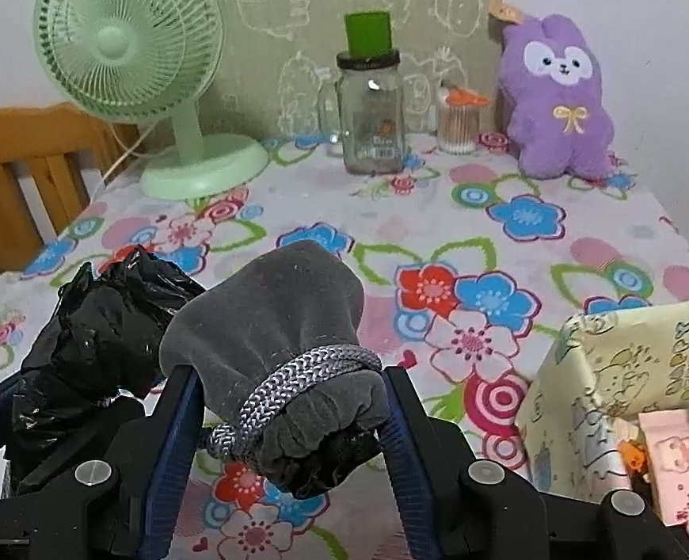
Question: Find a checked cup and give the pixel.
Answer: I can't find the checked cup in this picture.

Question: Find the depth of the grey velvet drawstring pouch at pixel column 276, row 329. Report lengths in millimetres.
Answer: 110 mm

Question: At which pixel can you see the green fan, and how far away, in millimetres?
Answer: column 133, row 46, 400 mm

